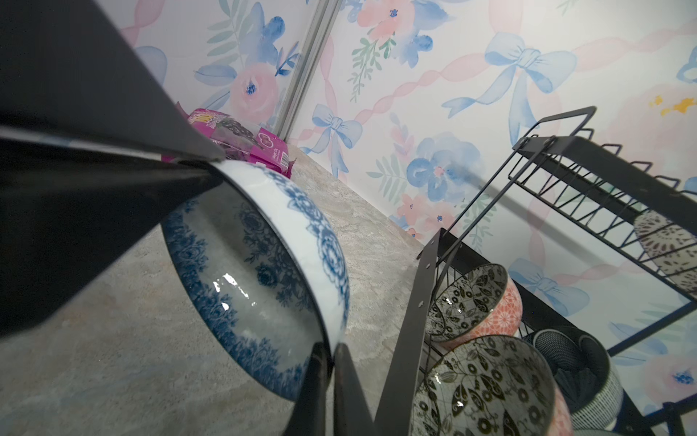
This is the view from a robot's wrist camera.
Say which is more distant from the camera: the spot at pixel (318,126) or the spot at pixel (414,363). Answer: The spot at pixel (318,126).
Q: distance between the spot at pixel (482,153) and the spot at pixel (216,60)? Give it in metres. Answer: Approximately 0.53 m.
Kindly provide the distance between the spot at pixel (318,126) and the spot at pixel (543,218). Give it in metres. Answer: Approximately 0.53 m.
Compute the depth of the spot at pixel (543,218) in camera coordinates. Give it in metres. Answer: Approximately 0.49 m.
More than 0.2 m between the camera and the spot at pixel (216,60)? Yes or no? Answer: Yes.
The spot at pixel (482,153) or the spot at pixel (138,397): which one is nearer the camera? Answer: The spot at pixel (138,397).
